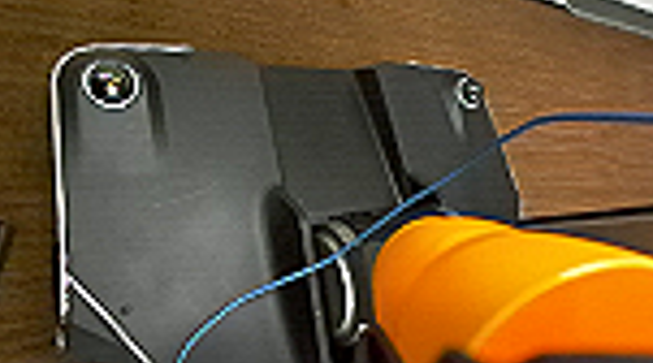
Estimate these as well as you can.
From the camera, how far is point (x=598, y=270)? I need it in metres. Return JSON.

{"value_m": 0.142}

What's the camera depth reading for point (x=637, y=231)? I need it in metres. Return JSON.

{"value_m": 0.219}

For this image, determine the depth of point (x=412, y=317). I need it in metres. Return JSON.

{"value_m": 0.159}

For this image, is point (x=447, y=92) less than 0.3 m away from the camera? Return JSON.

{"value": false}

